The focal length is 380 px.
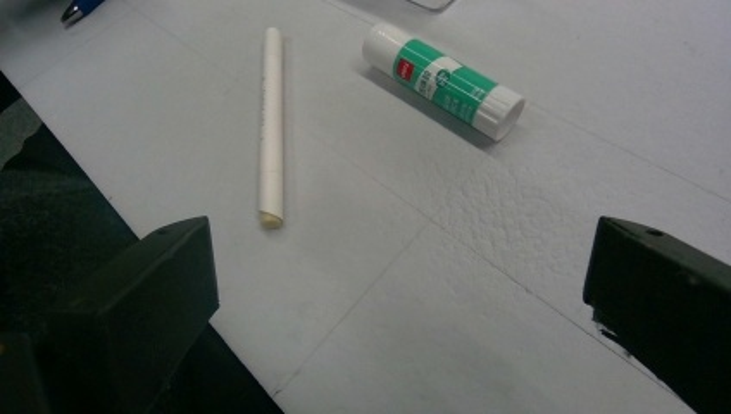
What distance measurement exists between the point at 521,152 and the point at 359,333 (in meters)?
0.124

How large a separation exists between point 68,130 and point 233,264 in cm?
16.9

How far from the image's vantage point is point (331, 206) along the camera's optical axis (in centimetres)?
19.9

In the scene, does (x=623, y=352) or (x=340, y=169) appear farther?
(x=340, y=169)

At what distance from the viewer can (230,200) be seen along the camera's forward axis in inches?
8.27

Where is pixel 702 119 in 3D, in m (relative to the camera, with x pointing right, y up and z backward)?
(0.174, 0.045, -0.192)

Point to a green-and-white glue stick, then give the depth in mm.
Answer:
(443, 81), 197 mm

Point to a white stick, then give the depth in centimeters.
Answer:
[269, 121], 21.7 centimeters

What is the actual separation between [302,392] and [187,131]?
0.564 feet

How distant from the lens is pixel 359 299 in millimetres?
175

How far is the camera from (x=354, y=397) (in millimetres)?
157

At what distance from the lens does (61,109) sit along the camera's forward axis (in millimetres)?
264

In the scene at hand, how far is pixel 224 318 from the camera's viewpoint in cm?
18.1

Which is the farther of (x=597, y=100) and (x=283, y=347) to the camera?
(x=597, y=100)

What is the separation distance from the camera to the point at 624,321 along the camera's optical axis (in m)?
0.081

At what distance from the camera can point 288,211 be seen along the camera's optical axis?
0.201 metres

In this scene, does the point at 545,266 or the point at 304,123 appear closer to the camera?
the point at 545,266

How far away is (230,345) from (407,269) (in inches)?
3.55

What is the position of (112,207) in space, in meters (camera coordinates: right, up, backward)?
(-0.148, -0.001, -0.219)
